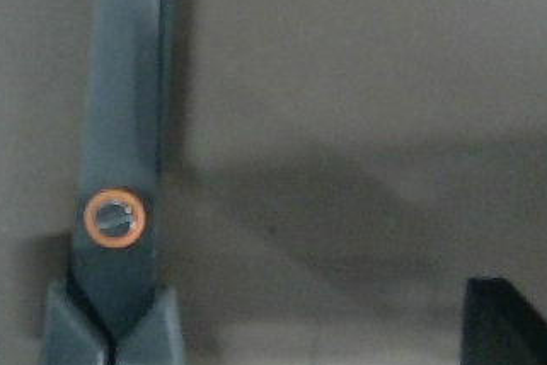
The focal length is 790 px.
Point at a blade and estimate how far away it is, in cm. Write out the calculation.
Location: (130, 46)
Opposite edges: (95, 26), (170, 31)
Span in pixels = √((170 − 95)² + (31 − 26)²) = 75 px
Physical span ≈ 1.3 cm
Depth = focal length × physical span ÷ span in pixels = 790 × 1.3 ÷ 75 = 13.7 cm
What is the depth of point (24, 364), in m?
0.159
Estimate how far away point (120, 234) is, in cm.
14.3
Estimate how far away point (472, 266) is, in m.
0.145
